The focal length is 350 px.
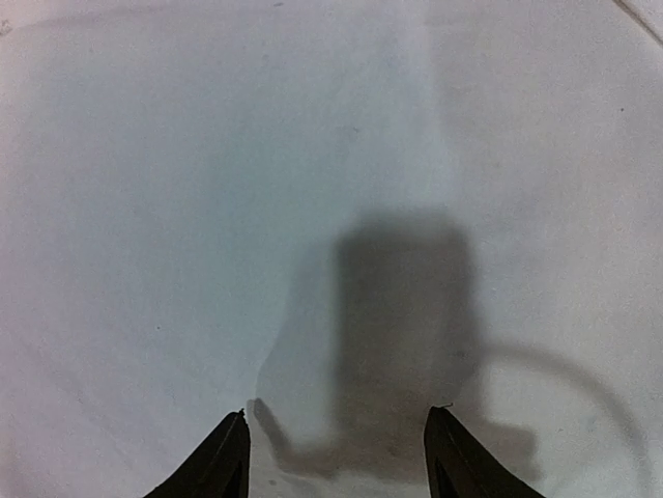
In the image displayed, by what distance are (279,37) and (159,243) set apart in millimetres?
78

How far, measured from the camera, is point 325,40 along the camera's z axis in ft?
0.321

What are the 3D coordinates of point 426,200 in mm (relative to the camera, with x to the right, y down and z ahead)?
(26, -13, 96)

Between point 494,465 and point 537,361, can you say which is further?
point 537,361

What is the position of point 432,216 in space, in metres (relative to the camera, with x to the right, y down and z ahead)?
(0.028, -0.009, 0.096)

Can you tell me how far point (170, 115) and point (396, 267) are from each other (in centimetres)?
8.9

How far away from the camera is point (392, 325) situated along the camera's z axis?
98 millimetres

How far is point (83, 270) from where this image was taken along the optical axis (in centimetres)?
11.3

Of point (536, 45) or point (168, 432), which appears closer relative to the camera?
point (536, 45)

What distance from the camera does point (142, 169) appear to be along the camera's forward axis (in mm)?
107

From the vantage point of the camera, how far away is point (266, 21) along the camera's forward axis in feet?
0.329

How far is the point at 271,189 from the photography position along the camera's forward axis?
0.101m

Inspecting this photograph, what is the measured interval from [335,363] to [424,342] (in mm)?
27

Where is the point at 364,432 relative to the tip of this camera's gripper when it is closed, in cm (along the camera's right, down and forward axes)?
(0.8, 0.5, 0.6)

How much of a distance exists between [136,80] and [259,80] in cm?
5.2

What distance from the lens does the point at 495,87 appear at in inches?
3.60

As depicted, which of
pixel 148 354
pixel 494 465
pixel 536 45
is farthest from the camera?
pixel 148 354

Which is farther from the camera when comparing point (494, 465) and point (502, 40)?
point (502, 40)

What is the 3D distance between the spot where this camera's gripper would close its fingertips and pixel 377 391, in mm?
16

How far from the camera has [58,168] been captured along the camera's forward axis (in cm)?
11.4

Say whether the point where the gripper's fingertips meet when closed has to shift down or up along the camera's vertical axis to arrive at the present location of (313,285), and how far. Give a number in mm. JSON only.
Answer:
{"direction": "up", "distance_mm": 42}

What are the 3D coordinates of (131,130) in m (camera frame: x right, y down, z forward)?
(-0.073, -0.042, 0.108)

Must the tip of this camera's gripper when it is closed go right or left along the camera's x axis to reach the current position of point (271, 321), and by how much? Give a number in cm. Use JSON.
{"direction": "left", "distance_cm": 1.9}

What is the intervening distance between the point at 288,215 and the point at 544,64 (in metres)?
0.095

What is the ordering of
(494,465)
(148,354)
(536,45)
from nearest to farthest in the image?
(494,465) → (536,45) → (148,354)

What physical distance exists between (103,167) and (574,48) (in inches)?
6.79

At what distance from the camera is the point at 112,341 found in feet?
0.367
